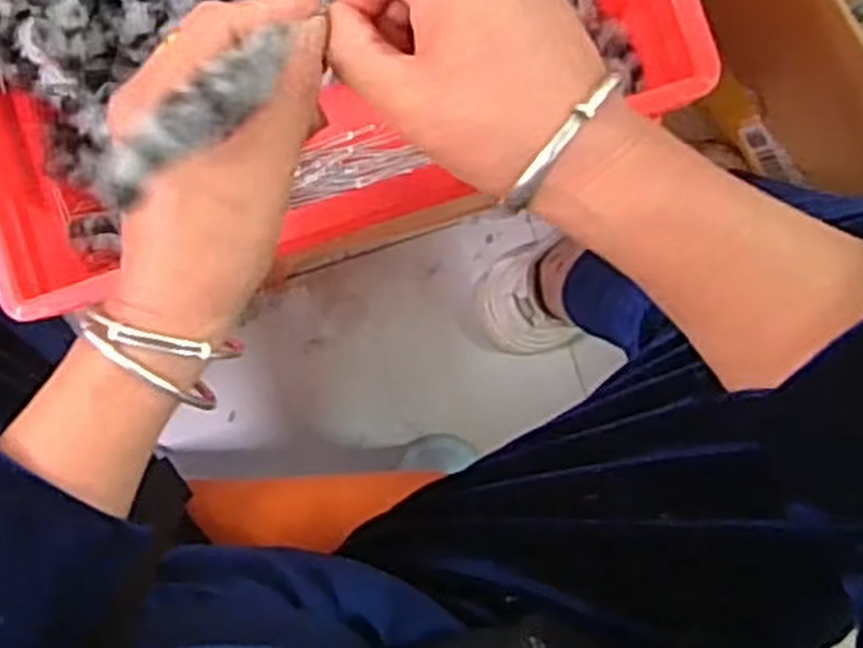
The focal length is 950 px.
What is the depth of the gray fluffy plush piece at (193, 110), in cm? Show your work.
Edge pixels: (99, 190), (289, 47)
True size ≈ 7.9 cm
Size in the image = √((289 − 99)² + (190 − 47)²) = 238 px
Distance from the camera = focal length × true size / size in the image = 950 × 7.9 / 238 = 31.5 cm
